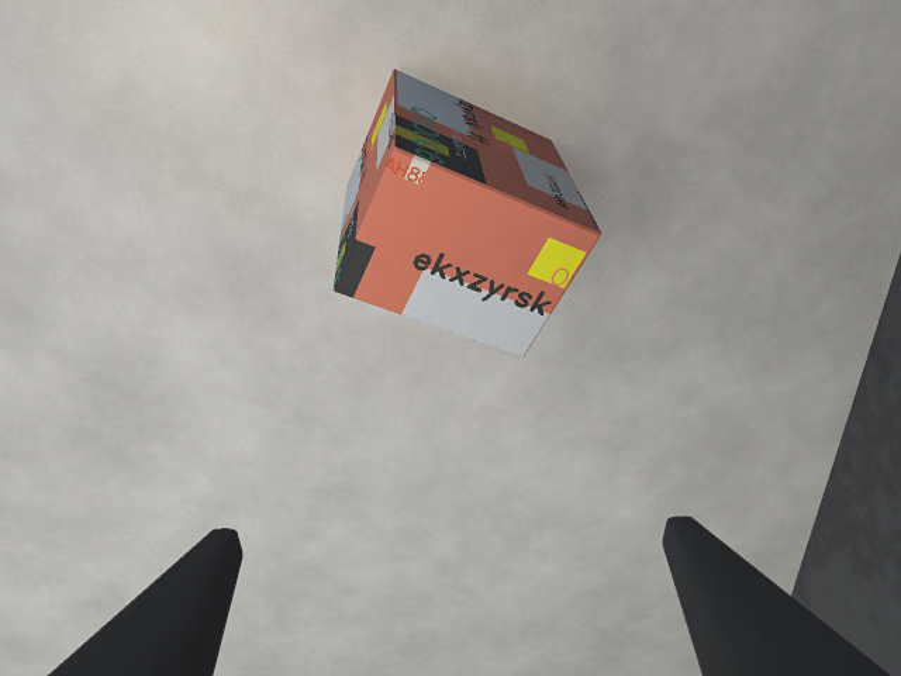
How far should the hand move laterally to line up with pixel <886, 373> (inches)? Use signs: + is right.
8.6

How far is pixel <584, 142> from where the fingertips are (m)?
0.201

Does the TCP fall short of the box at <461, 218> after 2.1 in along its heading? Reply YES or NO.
YES

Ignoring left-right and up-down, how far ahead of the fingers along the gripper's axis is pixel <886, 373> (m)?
0.186

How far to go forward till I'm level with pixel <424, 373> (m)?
0.191

